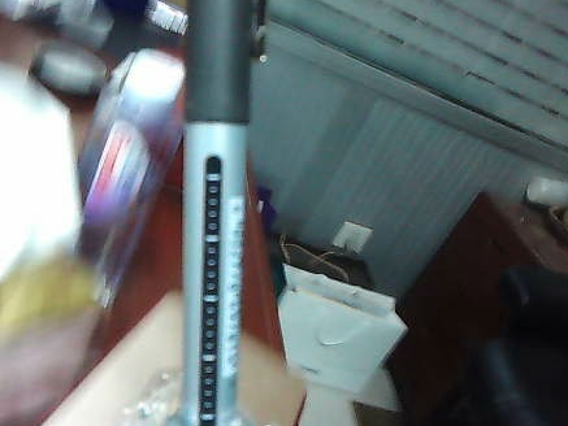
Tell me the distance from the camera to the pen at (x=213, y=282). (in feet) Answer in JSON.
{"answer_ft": 0.3}
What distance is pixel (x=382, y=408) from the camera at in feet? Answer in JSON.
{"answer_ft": 5.2}
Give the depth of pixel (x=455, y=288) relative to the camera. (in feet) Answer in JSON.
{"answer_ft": 5.0}
